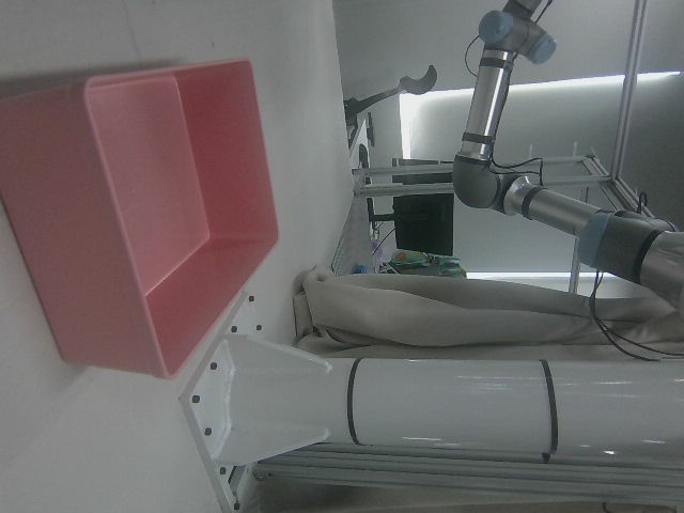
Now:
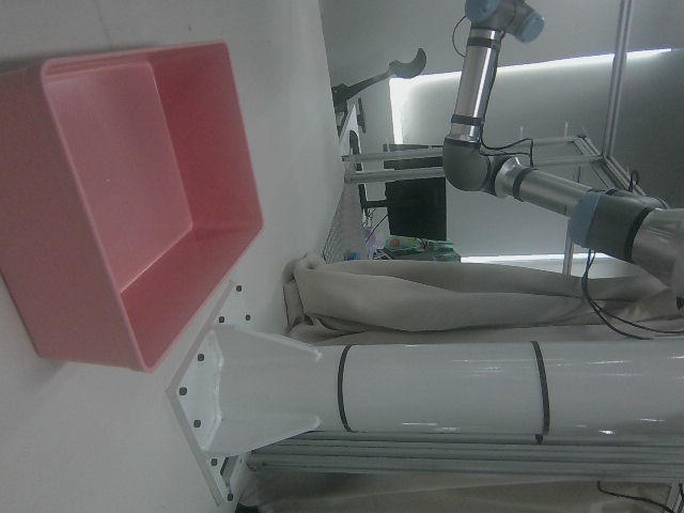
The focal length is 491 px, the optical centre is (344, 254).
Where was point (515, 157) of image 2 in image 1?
[525, 176]
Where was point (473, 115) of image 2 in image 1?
[485, 134]
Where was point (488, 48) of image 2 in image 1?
[501, 69]
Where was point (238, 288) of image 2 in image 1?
[251, 298]
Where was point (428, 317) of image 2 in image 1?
[435, 333]
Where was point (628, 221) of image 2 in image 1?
[637, 243]
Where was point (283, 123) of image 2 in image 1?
[297, 137]
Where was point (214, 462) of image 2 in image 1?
[222, 470]
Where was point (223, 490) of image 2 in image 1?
[230, 498]
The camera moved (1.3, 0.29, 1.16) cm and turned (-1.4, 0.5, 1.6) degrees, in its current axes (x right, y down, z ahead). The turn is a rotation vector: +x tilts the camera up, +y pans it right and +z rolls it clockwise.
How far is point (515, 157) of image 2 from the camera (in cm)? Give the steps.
In image 1: (525, 176)
Lens distortion: small
With the camera's turn undone = (525, 176) rotated by (1.4, -0.5, -1.6) degrees = (519, 159)
Shift in x = 519 − 515 = 4 px, too small to triangulate
Estimated depth ≈ 131.6 cm
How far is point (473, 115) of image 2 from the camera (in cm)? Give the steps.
In image 1: (485, 134)
Lens distortion: small
With the camera's turn undone = (485, 134) rotated by (1.4, -0.5, -1.6) degrees = (478, 118)
Shift in x = 478 − 473 = 5 px, too small to triangulate
Estimated depth ≈ 124.8 cm
